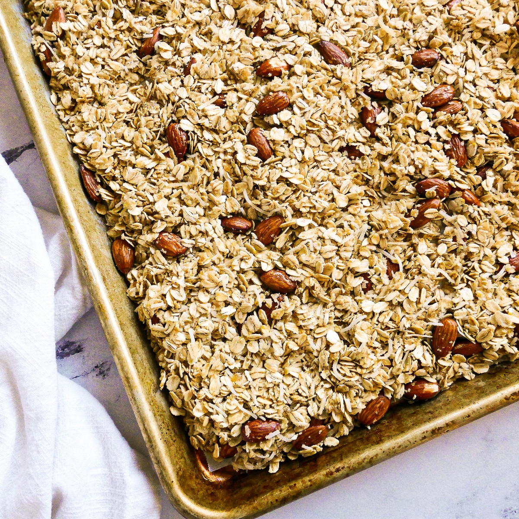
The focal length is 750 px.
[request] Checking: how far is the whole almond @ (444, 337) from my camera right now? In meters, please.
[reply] 0.408 meters
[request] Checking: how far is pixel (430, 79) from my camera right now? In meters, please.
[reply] 0.432 meters
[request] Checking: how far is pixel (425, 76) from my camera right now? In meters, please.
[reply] 0.431 meters
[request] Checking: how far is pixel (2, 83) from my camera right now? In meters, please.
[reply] 0.454 meters
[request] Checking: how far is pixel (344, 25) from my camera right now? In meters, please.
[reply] 0.429 meters
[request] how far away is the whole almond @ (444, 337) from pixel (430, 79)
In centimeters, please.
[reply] 14.8 centimeters
